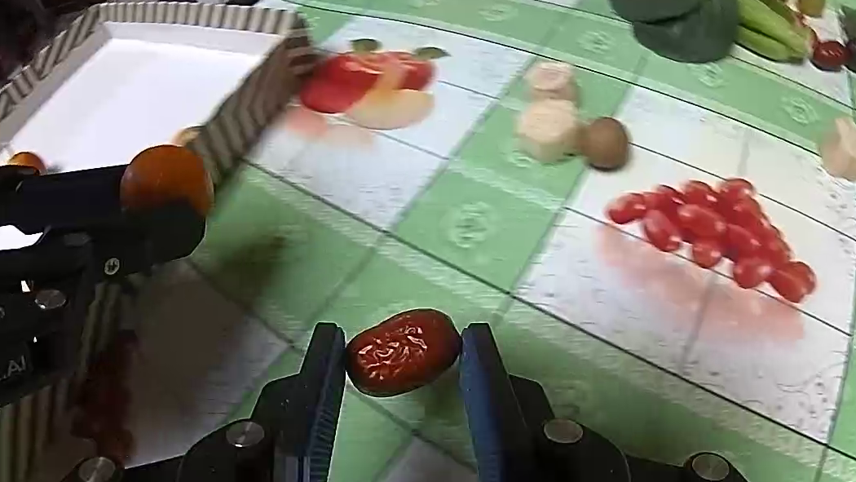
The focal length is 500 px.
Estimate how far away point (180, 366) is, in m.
0.18
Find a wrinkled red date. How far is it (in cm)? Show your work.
Location: (403, 351)
Opposite edges: (386, 319), (420, 387)
Apparent size = sqrt((420 - 386)**2 + (387 - 319)**2) = 76 px
Actual size ~ 1.9 cm
Distance = focal length * actual size / apparent size = 500 * 1.9 / 76 = 12.5 cm
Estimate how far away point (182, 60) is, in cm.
32.2
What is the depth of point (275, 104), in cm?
27.2
